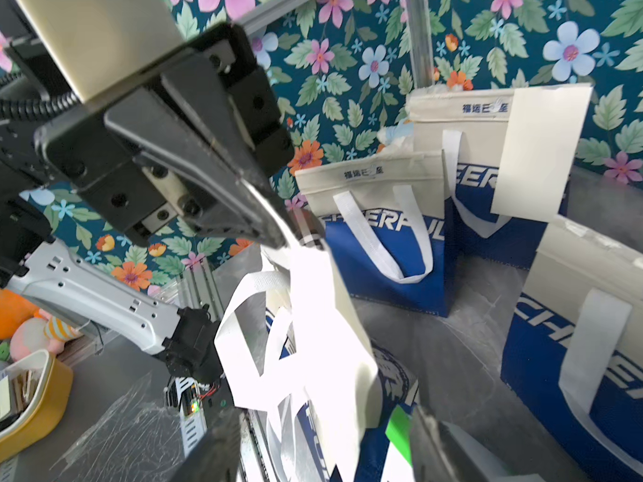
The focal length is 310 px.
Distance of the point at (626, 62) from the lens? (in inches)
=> About 18.9 in.
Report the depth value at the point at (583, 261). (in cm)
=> About 23.2 cm.
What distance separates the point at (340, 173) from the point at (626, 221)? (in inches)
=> About 18.7 in.
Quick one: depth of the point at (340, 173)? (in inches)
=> About 16.1 in.
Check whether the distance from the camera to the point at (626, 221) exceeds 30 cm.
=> Yes.
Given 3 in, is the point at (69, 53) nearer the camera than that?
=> No.
